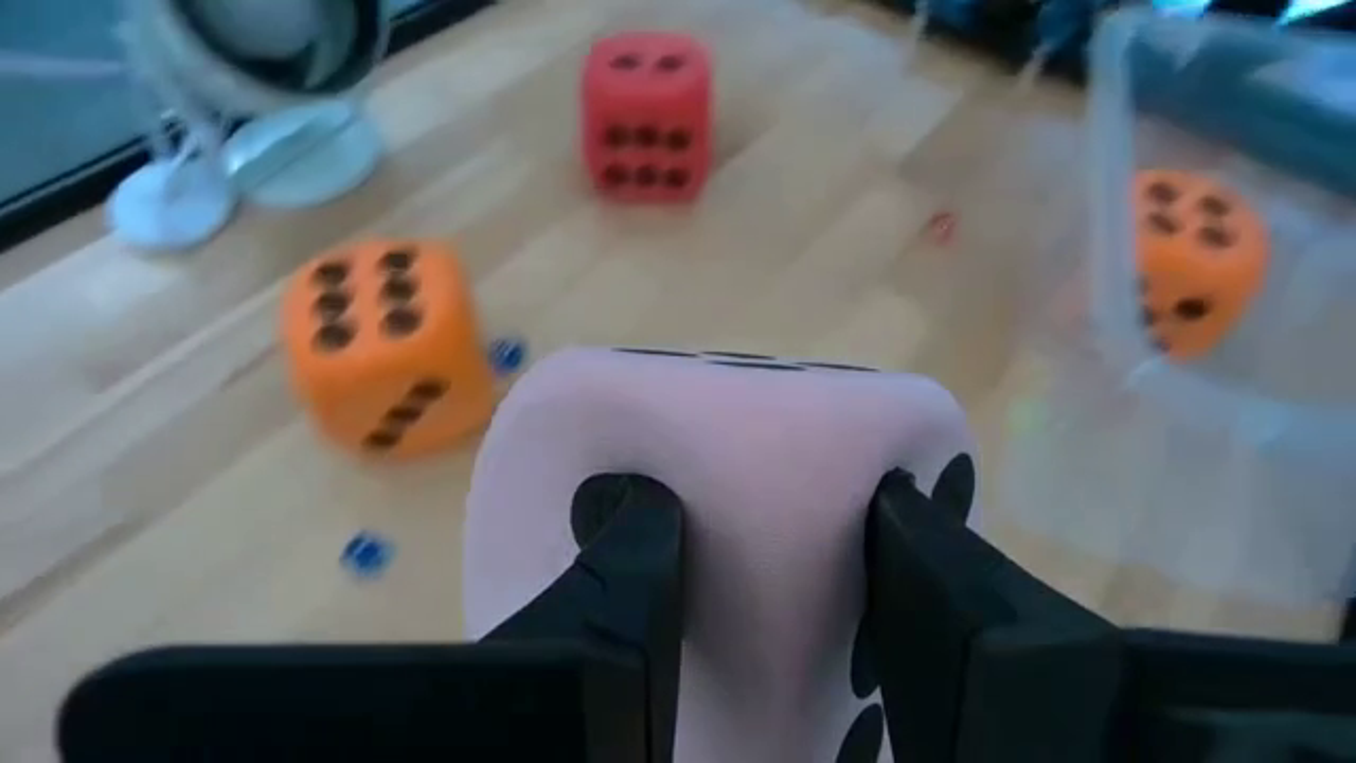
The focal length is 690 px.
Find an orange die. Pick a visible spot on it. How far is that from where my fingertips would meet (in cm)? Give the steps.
Where the fingertips would meet: pixel (748, 510), depth ≈ 11.0 cm
Orange die: pixel (1202, 246), depth ≈ 34.4 cm
Ahead = object depth − fingertip depth = 34.4 − 11.0 = 23.4 cm
Right of the fingertips ≈ 25.3 cm
Down from the fingertips ≈ -9.2 cm
Total distance = √(ahead² + right² + down²) = √(23.4² + 25.3² + (-9.2)²) = 35.7 cm
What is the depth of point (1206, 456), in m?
0.384
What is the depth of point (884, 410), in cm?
10.6
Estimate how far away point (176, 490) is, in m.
0.344
